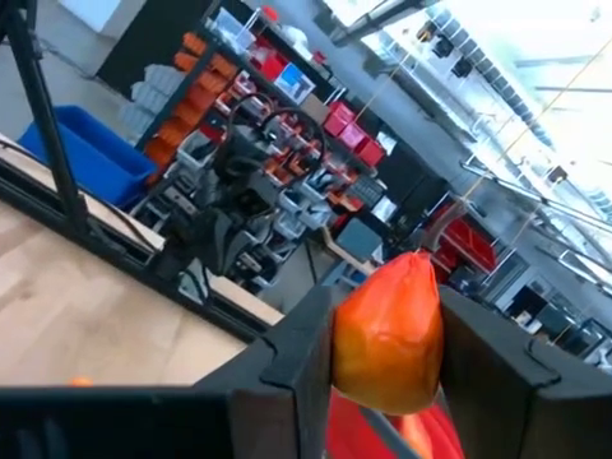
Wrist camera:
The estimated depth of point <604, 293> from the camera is 5.34 meters.
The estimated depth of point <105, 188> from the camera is 2.22 meters.
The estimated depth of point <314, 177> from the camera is 2.36 meters.
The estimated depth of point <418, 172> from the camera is 5.17 meters.
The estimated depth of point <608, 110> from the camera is 3.68 meters.
